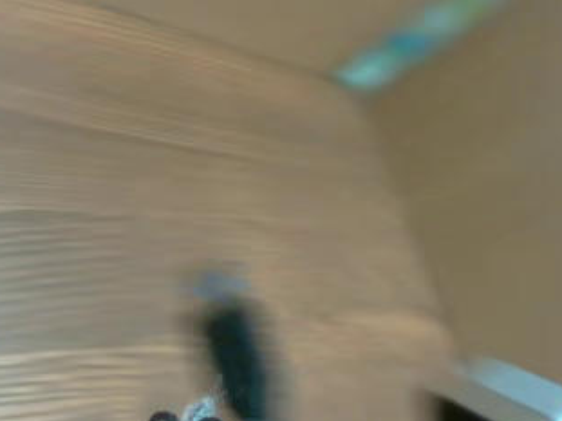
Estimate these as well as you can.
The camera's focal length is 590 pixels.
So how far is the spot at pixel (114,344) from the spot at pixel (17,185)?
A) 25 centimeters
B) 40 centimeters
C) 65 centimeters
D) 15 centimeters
D
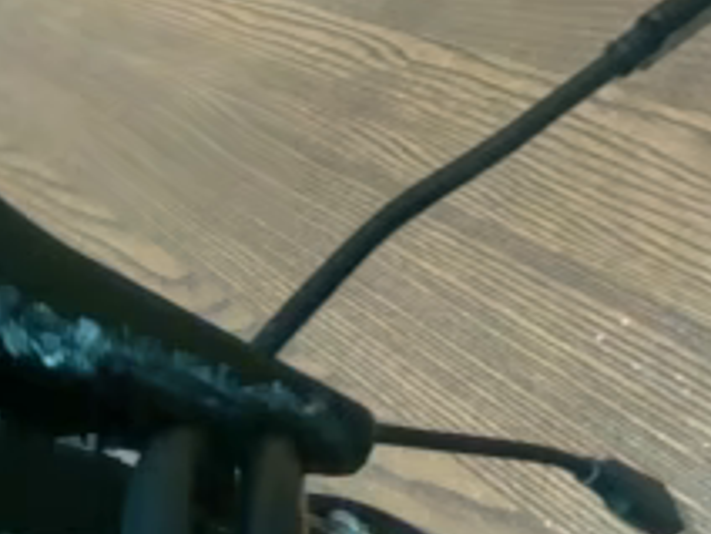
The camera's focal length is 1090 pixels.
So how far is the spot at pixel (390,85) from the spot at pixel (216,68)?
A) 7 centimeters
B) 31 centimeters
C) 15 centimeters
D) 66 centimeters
C
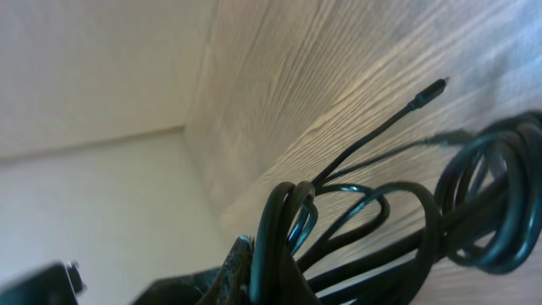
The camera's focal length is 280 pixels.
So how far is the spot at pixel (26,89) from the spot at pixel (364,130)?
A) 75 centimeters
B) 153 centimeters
A
